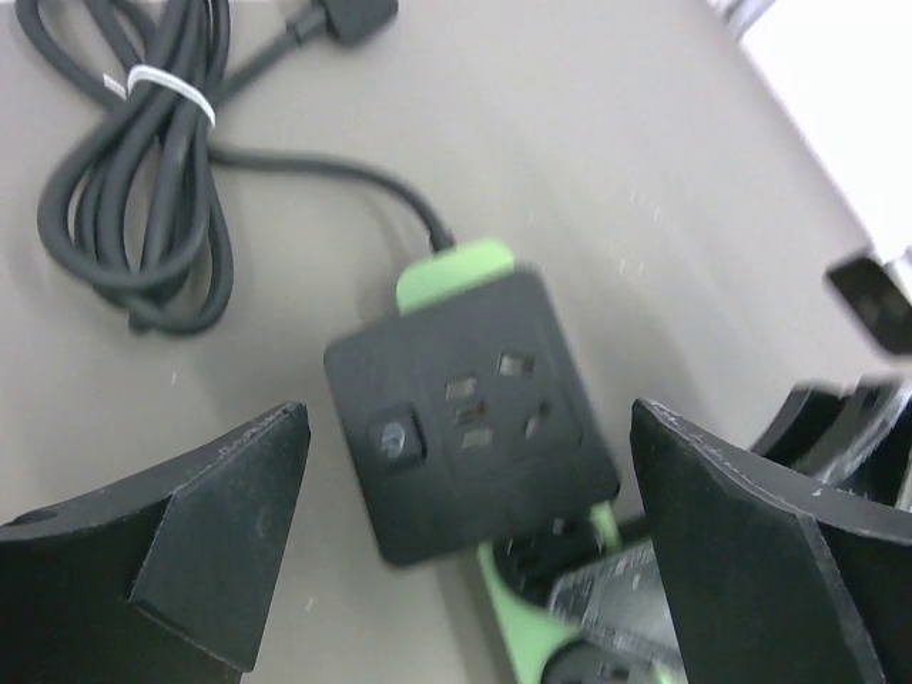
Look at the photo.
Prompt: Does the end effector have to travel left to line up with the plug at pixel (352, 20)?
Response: Yes.

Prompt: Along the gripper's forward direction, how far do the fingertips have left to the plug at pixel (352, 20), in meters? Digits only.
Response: 0.203

